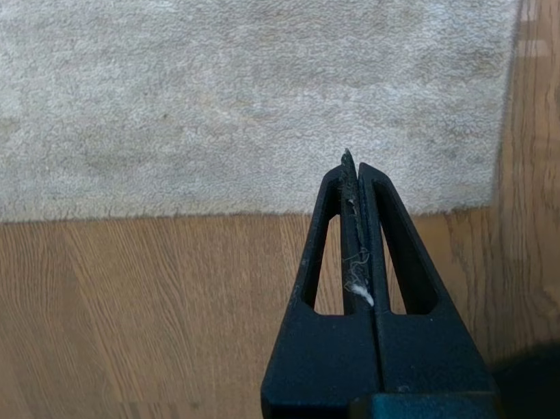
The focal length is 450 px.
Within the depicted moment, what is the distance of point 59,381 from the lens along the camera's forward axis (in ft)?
2.091

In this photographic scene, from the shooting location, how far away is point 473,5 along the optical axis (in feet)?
1.233

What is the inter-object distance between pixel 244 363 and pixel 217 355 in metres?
0.036

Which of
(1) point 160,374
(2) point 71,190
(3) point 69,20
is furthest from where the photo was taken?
(1) point 160,374

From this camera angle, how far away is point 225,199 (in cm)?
48.4

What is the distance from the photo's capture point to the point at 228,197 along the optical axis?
1.584ft

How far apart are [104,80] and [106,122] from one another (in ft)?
0.139

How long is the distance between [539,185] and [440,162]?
0.394 ft

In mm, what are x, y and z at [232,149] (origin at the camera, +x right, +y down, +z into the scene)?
(-47, -62, 462)

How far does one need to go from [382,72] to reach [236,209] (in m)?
0.208

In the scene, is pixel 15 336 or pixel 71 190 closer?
pixel 71 190

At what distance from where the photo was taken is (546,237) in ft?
1.531

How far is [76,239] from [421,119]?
412mm

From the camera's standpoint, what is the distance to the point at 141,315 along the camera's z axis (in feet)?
1.880

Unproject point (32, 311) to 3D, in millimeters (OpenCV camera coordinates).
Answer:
(-315, 131, 595)

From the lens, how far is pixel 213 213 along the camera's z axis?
49.3 cm

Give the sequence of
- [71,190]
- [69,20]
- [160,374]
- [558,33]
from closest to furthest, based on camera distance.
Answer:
[558,33]
[69,20]
[71,190]
[160,374]

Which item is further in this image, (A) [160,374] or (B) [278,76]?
(A) [160,374]

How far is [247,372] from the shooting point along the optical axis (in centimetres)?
58.6

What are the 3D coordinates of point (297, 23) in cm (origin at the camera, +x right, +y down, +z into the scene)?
(1.7, -17.3, 40.7)

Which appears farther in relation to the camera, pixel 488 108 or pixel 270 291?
pixel 270 291

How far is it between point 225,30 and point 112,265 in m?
0.308

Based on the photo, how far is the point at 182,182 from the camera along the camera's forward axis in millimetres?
484
